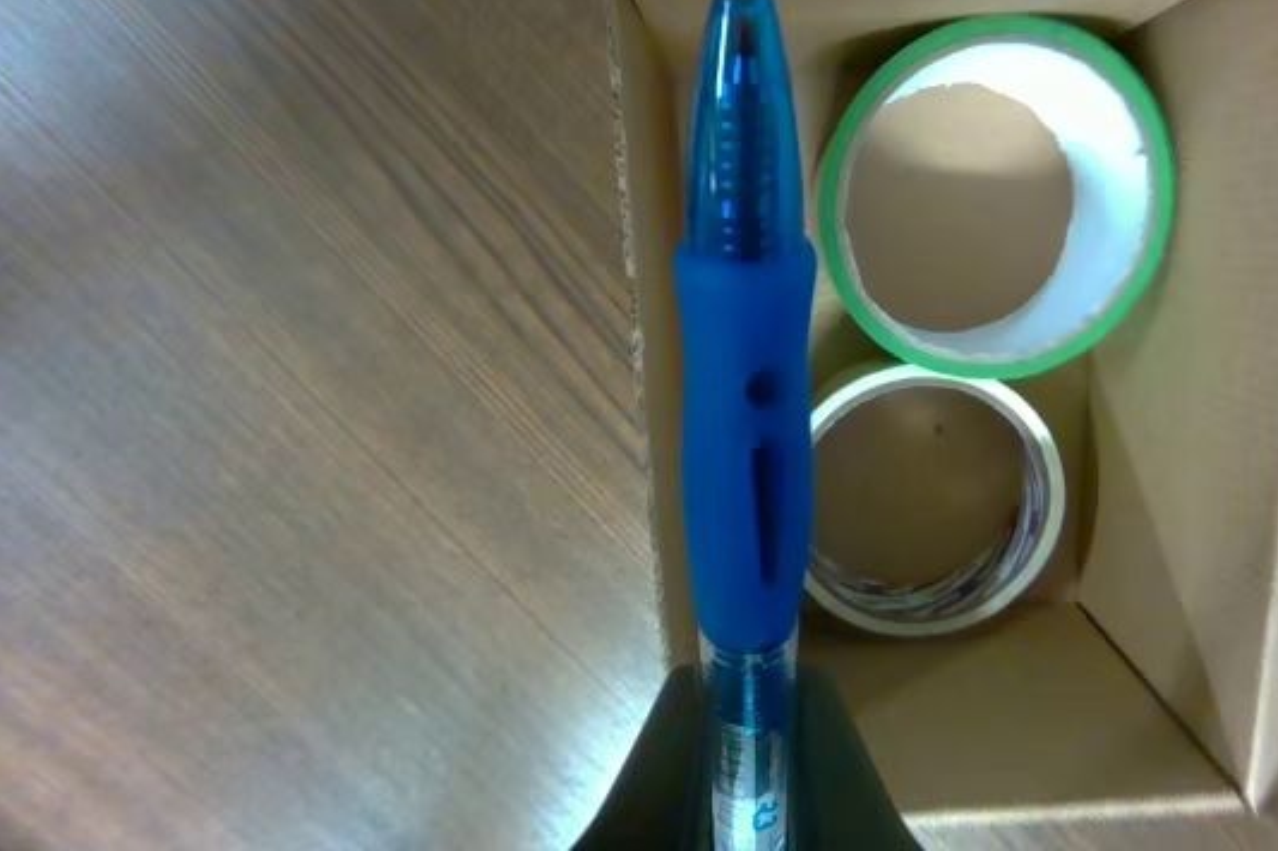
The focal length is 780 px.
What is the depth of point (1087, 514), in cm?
26.4
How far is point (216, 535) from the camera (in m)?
0.28
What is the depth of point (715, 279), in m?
0.07
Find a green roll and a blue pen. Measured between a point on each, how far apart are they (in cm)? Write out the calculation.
Green roll: at (1034, 58), depth ~ 20.2 cm
Blue pen: at (746, 252), depth ~ 7.2 cm
Offset across the image ~ 10.8 cm
Depth offset = 20.2 - 7.2 = 13.0 cm
Total distance = sqrt(offset across the image**2 + depth offset**2) = sqrt(10.8**2 + 13.0**2) = 16.9 cm
